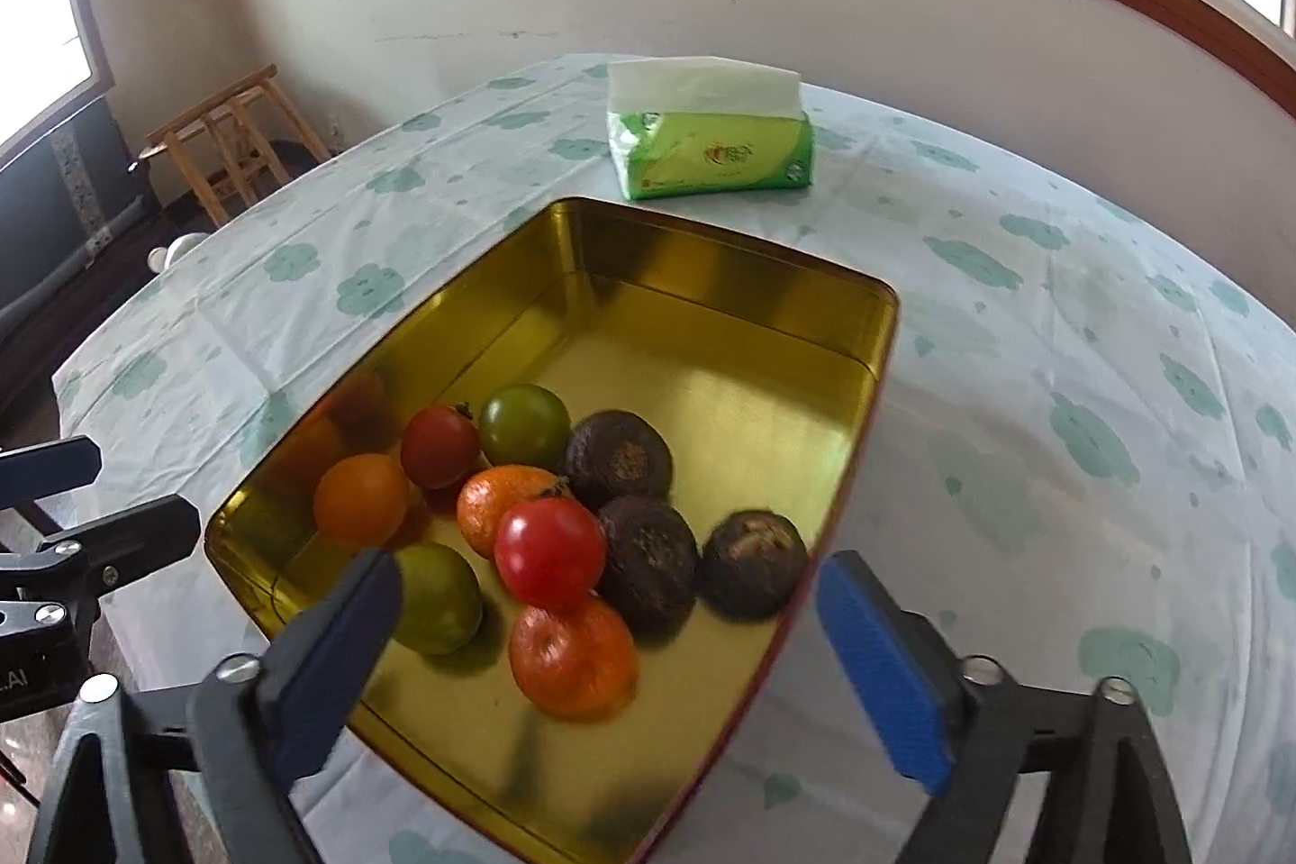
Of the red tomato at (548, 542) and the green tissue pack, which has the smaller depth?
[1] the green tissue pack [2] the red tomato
[2] the red tomato
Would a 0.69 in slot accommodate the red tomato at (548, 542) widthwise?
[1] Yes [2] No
[2] No
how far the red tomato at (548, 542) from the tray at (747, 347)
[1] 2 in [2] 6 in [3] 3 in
[2] 6 in
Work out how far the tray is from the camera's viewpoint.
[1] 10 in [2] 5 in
[1] 10 in
